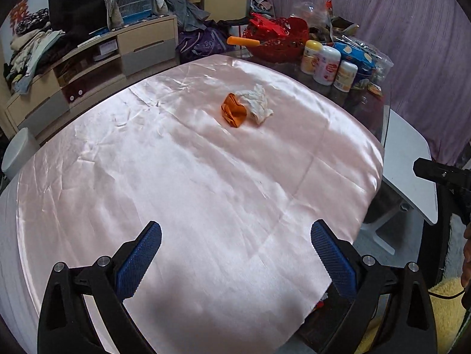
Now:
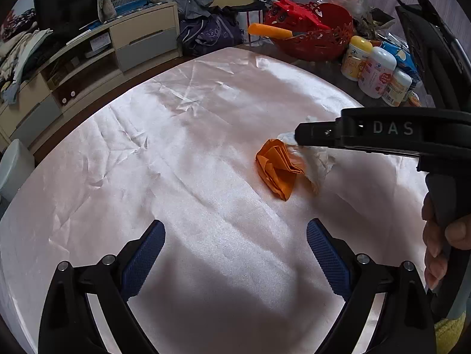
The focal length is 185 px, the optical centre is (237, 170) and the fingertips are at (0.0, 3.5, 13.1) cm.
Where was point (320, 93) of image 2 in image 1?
[272, 79]
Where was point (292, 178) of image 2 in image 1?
[243, 117]
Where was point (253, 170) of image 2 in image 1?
[219, 113]
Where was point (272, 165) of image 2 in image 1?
[228, 106]
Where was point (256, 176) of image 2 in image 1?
[220, 116]
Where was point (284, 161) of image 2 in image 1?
[234, 102]
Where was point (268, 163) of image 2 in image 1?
[226, 106]
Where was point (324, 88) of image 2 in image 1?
[274, 76]
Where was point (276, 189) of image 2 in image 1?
[230, 119]
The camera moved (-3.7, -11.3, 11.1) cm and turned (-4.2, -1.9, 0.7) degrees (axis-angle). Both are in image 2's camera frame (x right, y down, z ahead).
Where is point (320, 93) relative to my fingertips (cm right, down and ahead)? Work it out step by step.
In image 1: (272, 79)
Lens distortion: too large to triangulate
Estimated depth: about 23.8 cm
Right of the camera: about 12.3 cm
Down from the camera: about -11.4 cm
From the fingertips = (right, down, depth) - fingertips = (12.3, -11.4, 23.8) - (0.0, 3.5, 13.1) = (12.3, -14.9, 10.7) cm
Is that point where the fingertips would close? no
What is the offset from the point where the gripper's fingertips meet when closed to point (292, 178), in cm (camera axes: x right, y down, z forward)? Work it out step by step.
In image 1: (243, 117)
Lens distortion: small
With the camera's turn undone = (243, 117) rotated by (4.2, 1.9, -0.7) degrees = (249, 102)
Disparity in y = 102 - 178 = -76 px
Pixels from centre = 102 - 170 = -68 px
Depth = (focal length * move down - pixels from centre * move ahead) / disparity = (185 * (-11.3) - (-68) * 11.1) / (-76) = (-2090.5 - (-754.8)) / (-76) = -1335.7 / (-76) = 17.6 cm
Right of the camera: about 5.4 cm
Down from the camera: about 0.8 cm
From the fingertips = (right, down, depth) - fingertips = (5.4, 0.8, 17.6) - (0.0, 3.5, 13.1) = (5.4, -2.7, 4.5) cm
Is that point where the fingertips would close? no
